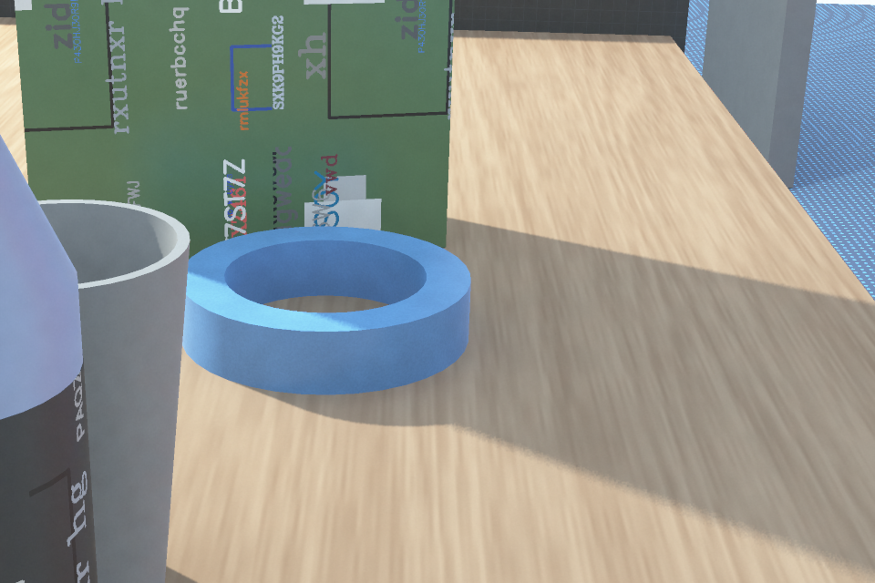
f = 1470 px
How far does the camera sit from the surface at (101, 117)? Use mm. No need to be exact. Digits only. 590
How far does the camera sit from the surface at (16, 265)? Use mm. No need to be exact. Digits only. 262
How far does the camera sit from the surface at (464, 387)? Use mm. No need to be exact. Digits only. 520
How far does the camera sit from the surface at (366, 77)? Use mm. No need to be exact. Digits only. 614
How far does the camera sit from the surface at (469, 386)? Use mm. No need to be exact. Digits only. 521
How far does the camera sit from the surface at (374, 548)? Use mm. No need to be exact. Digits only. 419
